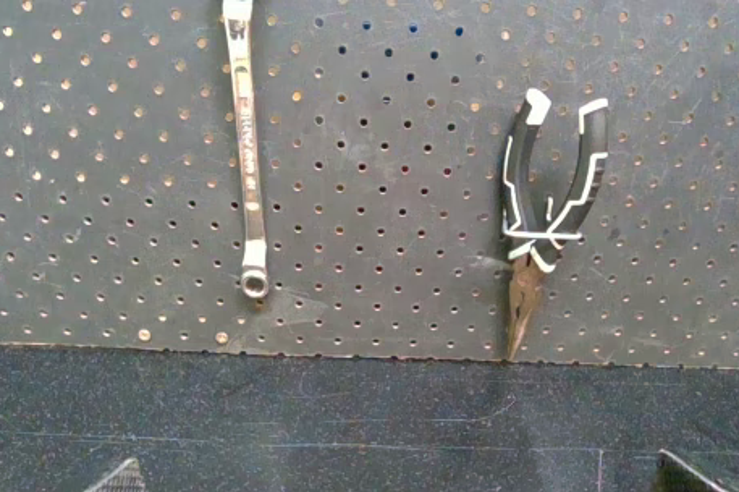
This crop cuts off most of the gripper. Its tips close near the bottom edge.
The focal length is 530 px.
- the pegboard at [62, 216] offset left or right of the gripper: Left by 8.5 inches
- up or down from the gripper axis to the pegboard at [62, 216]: Down
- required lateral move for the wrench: Left
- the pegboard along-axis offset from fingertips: 8.9 inches
